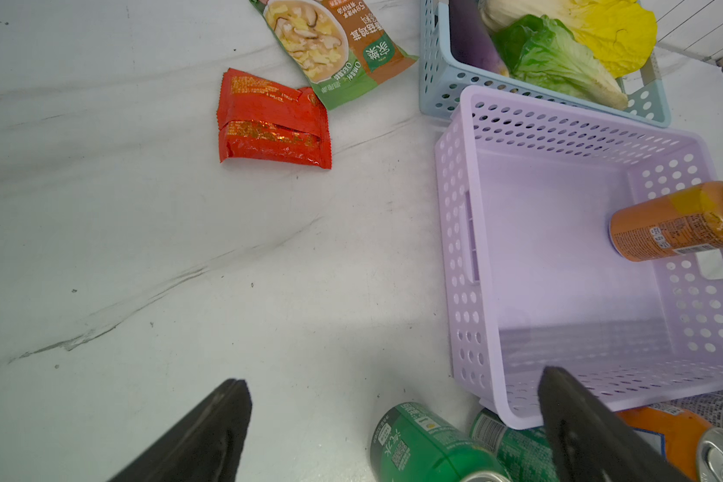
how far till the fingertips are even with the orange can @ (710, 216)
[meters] 0.185m.
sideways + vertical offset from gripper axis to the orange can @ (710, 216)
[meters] In the end effector's frame, pointing the fingers straight at the orange can @ (710, 216) calls for a shift of 0.318m right and 0.030m down.
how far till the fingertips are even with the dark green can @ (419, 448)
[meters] 0.042m.
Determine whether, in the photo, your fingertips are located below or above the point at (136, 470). In the photo, the fingertips are above the point at (136, 470).
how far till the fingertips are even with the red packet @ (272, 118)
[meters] 0.208m.
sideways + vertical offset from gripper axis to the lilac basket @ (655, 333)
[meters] To line the gripper up with the lilac basket @ (655, 333) in its own frame, it should move 0.341m right and 0.182m down.
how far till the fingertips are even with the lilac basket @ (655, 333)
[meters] 0.195m.
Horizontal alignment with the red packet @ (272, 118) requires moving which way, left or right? Left, as far as I can tell.
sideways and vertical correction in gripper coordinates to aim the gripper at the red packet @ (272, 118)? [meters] The sideways and vertical offset from the gripper's axis to the red packet @ (272, 118) is 0.090m left and 0.049m up.
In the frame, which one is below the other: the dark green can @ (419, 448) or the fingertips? The dark green can @ (419, 448) appears below the fingertips in the frame.
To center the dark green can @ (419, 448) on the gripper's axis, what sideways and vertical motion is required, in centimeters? It's 2.9cm right and 11.5cm down in the gripper's frame.
